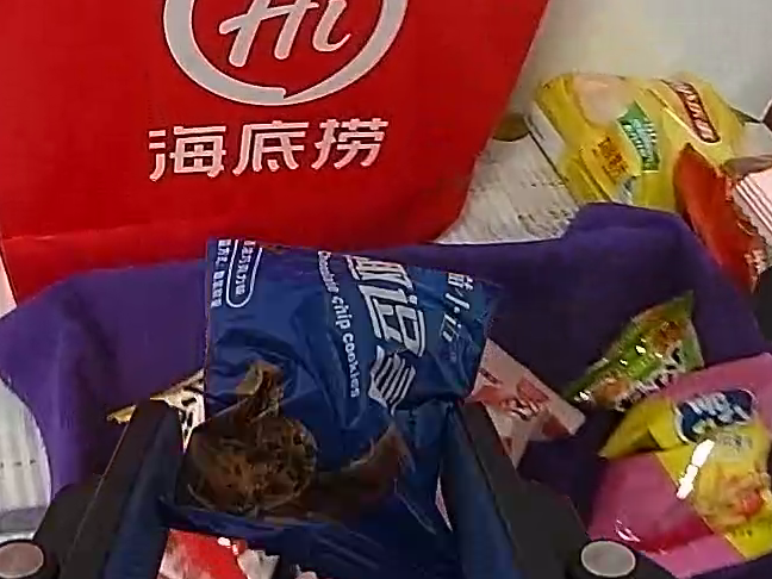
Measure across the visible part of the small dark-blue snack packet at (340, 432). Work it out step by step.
Actual size ≈ 5.3 cm
Opposite edges: (321, 574), (364, 257)
Apparent size = √((364 − 321)² + (574 − 257)²) = 320 px
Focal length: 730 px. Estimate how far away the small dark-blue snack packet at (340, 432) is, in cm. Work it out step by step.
Distance from the camera = focal length × actual size / apparent size = 730 × 5.3 / 320 = 12.1 cm
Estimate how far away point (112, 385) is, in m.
0.282
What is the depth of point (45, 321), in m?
0.277
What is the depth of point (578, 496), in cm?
28.8
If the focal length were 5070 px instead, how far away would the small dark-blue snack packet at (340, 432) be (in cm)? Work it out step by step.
Distance from the camera = focal length × actual size / apparent size = 5070 × 5.3 / 320 = 84.0 cm
